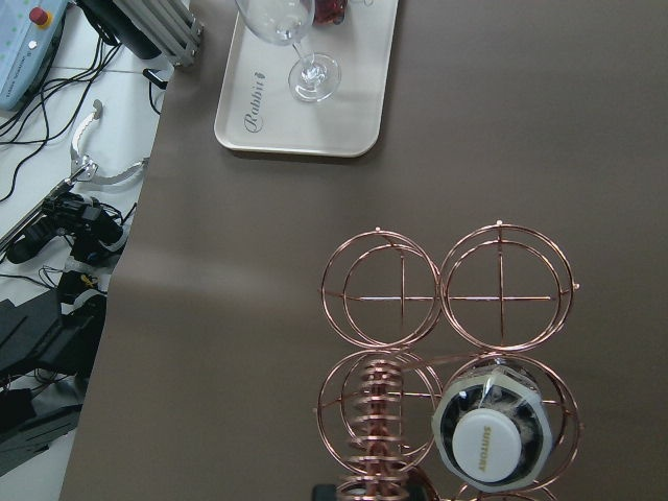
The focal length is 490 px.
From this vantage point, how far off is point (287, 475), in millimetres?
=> 542 mm.
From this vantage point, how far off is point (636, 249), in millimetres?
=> 504 mm.
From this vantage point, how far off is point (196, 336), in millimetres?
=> 600 mm.
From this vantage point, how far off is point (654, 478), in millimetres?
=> 460 mm.
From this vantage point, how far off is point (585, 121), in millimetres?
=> 542 mm.
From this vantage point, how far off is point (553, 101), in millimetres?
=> 554 mm.
